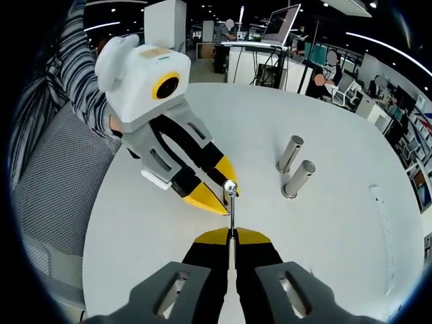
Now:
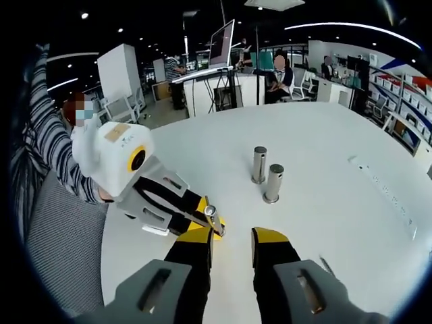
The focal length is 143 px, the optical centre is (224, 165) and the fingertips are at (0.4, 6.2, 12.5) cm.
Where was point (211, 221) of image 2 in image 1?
[229, 197]
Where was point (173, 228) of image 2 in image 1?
[177, 183]
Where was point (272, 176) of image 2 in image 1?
[300, 172]
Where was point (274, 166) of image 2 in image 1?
[308, 163]
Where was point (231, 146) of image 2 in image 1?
[266, 124]
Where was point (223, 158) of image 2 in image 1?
[254, 134]
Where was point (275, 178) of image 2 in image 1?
[303, 175]
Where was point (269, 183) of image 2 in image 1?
[294, 177]
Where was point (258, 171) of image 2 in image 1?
[287, 160]
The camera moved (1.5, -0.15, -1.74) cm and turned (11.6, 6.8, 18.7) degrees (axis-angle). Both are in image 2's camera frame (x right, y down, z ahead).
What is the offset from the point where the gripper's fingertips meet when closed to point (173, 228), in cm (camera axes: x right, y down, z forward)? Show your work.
Same point in image 1: (177, 183)
Lens distortion: too large to triangulate
Estimated depth ~ 14.1 cm
Right of the camera ~ -5.7 cm
Down from the camera ~ 7.1 cm
Offset = (right, down, depth) - fingertips = (-5.7, 7.1, 14.1) - (0.4, 6.2, 12.5) = (-6.1, 0.9, 1.6) cm
Would closing now pinch that exact spot? no
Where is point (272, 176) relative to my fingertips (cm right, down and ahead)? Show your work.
Same point in image 1: (300, 172)
Lens distortion: too large to triangulate
Estimated depth ~ 17.9 cm
Right of the camera ~ 6.2 cm
Down from the camera ~ 1.5 cm
Offset = (right, down, depth) - fingertips = (6.2, 1.5, 17.9) - (0.4, 6.2, 12.5) = (5.8, -4.7, 5.4) cm
Would closing now pinch that exact spot? no
